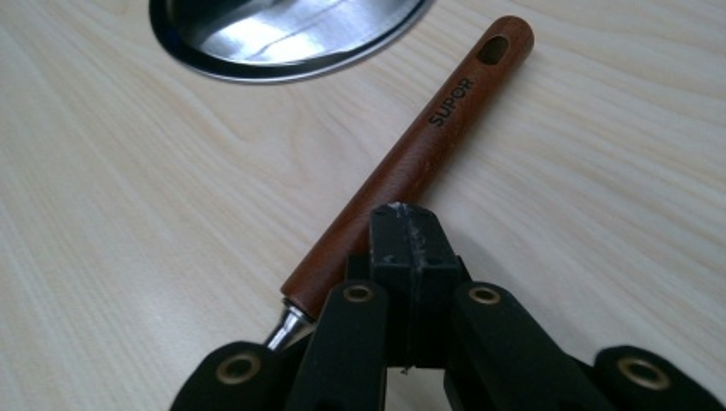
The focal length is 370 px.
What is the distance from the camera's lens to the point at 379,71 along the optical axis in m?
0.151

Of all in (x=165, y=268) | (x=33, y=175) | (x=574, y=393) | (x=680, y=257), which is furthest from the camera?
(x=33, y=175)

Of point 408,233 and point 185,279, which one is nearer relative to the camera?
point 408,233

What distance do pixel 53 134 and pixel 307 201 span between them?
0.403ft

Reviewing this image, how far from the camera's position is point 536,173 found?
124 mm

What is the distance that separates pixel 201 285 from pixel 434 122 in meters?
0.094

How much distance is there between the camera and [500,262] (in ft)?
0.373

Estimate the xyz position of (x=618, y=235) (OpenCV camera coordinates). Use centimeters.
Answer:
(7.8, 0.9, 11.2)

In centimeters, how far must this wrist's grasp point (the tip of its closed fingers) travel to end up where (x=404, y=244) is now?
3.0

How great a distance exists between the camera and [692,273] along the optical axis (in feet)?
0.345

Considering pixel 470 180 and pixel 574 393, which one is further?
pixel 470 180

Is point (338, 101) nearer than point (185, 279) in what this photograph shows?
No

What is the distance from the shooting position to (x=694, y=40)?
136 mm

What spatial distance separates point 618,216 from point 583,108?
0.041 m

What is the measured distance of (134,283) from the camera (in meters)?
0.127

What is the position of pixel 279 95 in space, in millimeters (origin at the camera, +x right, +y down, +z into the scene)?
(-34, -45, 153)

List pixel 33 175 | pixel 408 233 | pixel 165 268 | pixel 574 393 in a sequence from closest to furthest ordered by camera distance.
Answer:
pixel 574 393
pixel 408 233
pixel 165 268
pixel 33 175

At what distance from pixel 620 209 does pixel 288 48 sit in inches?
5.48

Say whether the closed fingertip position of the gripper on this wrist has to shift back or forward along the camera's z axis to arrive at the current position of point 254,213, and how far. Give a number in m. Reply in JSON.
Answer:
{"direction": "forward", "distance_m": 0.020}

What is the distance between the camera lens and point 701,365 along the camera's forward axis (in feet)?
0.316

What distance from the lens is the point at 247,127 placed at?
0.149 meters

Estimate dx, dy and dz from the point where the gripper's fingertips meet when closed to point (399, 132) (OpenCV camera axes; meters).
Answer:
(0.005, -0.033, 0.026)

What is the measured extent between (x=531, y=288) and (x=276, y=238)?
0.082 meters

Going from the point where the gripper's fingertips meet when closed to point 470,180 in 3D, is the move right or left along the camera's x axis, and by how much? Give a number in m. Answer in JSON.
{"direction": "right", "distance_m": 0.028}

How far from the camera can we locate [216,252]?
12.8 cm

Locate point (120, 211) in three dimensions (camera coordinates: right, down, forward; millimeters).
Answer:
(-92, 2, 140)

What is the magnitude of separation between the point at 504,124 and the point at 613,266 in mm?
58
